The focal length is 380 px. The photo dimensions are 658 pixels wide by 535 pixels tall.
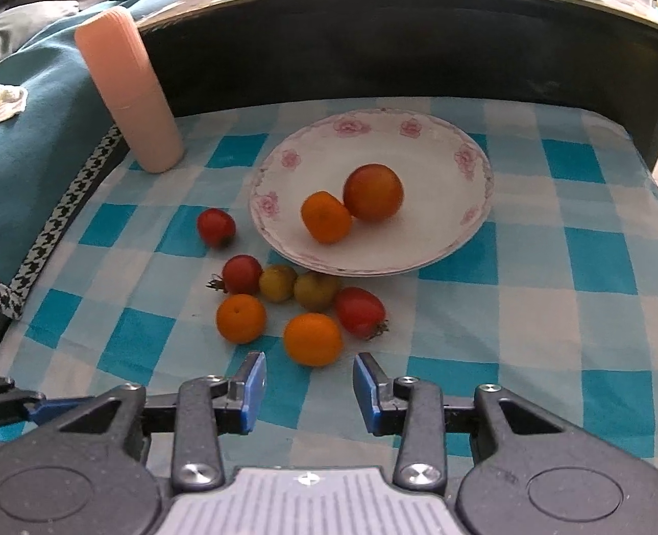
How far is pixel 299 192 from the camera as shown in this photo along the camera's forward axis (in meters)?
0.311

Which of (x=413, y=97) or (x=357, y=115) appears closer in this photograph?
(x=357, y=115)

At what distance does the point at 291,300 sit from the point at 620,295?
23.8cm

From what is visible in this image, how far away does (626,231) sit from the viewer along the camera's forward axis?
23.7cm

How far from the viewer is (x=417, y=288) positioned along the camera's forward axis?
0.820 feet

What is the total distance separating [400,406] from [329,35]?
0.357 meters

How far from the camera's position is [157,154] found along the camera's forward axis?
1.205 ft

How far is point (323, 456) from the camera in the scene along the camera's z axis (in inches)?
7.68

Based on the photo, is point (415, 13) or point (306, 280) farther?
point (415, 13)

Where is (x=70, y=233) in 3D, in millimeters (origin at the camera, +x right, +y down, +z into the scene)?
(-284, -39, 348)

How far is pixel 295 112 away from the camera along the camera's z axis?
0.402 metres

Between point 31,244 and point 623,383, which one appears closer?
point 623,383

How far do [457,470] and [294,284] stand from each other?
6.15 inches

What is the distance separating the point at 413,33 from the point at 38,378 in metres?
0.466

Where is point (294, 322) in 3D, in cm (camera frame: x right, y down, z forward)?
(-2.0, 3.2, 22.2)

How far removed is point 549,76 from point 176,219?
397 millimetres

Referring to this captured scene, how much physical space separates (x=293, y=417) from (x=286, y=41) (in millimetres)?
350

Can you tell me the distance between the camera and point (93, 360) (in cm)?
25.2

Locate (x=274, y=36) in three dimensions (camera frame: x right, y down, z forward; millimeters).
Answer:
(-53, -240, 340)

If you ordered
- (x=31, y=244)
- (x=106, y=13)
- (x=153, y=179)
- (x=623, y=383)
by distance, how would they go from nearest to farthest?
(x=623, y=383)
(x=106, y=13)
(x=31, y=244)
(x=153, y=179)

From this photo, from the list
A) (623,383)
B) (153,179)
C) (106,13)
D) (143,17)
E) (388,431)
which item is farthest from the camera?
(143,17)

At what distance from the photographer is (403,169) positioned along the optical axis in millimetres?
308

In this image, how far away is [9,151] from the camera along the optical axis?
262mm
